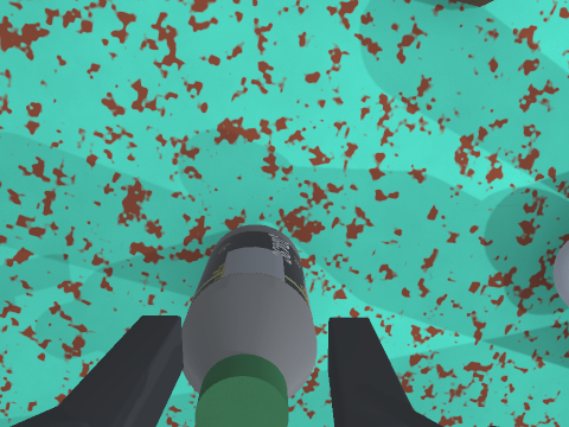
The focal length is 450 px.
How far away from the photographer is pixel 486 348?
29.6 cm

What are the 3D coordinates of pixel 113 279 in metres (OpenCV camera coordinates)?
(-0.103, 0.040, 0.277)

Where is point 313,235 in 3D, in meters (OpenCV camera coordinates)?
(0.018, 0.013, 0.275)

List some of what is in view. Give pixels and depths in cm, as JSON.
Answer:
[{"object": "bottle", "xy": [249, 331], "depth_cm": 16.4}]

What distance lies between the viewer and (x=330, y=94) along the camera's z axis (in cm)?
25.6

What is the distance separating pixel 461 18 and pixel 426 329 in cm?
18.7

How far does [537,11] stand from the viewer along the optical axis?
249mm

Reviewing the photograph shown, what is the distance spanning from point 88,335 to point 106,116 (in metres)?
0.134

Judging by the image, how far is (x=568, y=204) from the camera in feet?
0.904

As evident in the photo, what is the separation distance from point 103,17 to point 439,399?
1.017 feet

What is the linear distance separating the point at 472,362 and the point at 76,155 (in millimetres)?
278

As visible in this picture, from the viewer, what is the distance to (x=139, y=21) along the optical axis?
0.803 ft

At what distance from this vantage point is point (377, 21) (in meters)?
0.248

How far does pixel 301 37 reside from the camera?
0.817ft

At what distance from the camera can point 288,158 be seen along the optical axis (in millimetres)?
264
